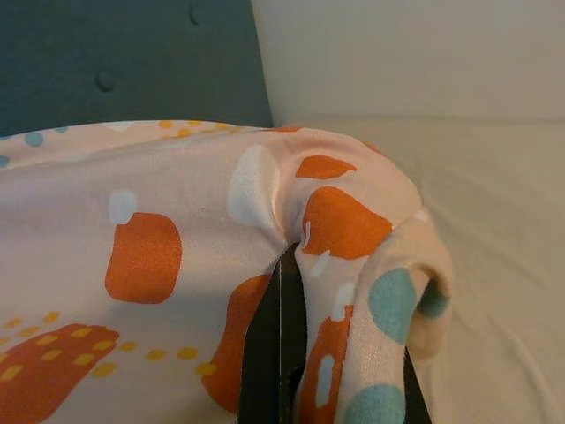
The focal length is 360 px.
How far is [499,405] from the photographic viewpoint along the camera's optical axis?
323 mm

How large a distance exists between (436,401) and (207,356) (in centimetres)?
31.1

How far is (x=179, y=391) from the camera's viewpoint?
0.092 metres

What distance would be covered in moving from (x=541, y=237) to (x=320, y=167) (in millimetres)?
495

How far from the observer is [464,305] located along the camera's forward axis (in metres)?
0.406

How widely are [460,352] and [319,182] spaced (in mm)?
347

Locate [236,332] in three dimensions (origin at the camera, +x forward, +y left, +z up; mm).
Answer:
(101, 13, -35)

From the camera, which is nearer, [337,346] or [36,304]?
[337,346]

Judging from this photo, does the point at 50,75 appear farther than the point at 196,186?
Yes

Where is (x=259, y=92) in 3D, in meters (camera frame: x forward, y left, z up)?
(0.842, 0.056, 0.272)

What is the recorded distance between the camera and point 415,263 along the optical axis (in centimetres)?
6.8

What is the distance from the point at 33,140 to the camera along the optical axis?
5.30 inches

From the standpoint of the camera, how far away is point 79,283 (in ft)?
0.401

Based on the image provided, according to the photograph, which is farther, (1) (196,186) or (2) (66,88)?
(2) (66,88)

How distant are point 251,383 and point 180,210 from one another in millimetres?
68

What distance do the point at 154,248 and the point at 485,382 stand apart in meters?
0.356

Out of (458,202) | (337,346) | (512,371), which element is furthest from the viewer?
(458,202)

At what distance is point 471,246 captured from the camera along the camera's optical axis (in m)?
0.476

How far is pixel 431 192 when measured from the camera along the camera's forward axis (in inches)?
22.64

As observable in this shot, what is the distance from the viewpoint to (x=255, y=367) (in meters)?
0.067

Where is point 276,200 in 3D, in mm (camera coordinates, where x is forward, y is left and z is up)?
(111, 2, 2)

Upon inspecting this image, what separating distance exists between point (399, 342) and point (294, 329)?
2.2 centimetres

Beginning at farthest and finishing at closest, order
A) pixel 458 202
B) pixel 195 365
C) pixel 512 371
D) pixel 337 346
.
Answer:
pixel 458 202
pixel 512 371
pixel 195 365
pixel 337 346
